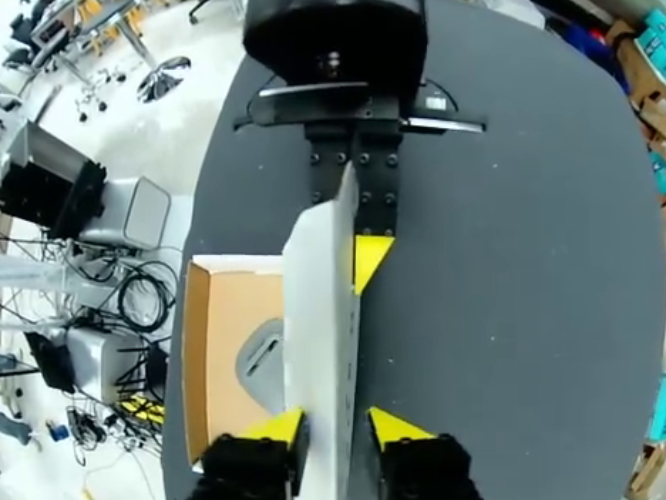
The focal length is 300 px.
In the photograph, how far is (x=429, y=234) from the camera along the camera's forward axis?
0.909 ft

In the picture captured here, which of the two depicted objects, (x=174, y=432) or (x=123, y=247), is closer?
(x=174, y=432)

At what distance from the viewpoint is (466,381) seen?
0.802ft

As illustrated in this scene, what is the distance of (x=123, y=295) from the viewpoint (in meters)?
0.919

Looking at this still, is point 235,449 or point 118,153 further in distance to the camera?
point 118,153

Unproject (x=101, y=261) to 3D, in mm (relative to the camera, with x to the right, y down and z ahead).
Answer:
(-868, 6, 879)

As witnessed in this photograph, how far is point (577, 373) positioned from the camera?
235 mm

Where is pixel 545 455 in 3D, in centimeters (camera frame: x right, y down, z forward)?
(25.0, 22.3, 21.6)

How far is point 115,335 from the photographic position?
0.812 m

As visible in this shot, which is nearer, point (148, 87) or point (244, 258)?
point (244, 258)

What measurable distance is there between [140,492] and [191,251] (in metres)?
1.548

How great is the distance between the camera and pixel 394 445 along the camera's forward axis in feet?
0.253

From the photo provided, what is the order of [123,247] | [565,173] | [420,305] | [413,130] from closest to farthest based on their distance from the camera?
[413,130]
[420,305]
[565,173]
[123,247]

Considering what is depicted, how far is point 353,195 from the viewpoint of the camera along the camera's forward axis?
14.9 centimetres

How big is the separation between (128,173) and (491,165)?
1.560 metres

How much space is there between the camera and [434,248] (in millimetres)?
274

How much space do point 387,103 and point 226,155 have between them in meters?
0.229

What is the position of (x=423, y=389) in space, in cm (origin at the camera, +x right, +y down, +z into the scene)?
(8.5, 12.7, 24.6)

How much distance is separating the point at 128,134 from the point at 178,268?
100.7 centimetres

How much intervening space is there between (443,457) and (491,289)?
233 millimetres

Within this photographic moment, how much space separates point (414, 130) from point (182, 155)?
1332mm

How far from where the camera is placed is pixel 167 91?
134.6 centimetres

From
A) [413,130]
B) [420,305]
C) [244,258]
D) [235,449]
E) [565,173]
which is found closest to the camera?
[235,449]
